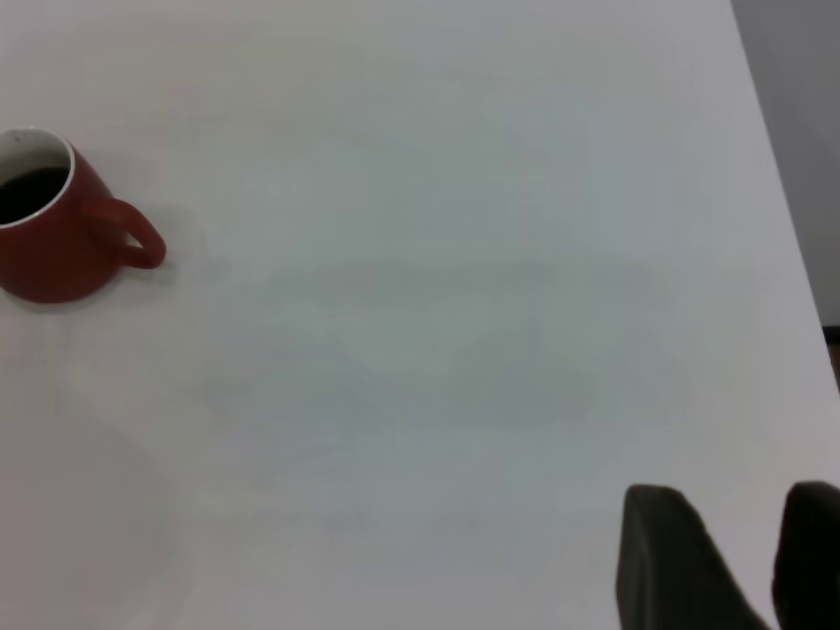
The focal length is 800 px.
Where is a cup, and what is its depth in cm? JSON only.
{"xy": [61, 242], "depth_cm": 48.7}
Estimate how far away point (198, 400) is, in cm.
50.2
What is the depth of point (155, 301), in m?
0.536
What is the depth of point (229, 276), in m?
0.546
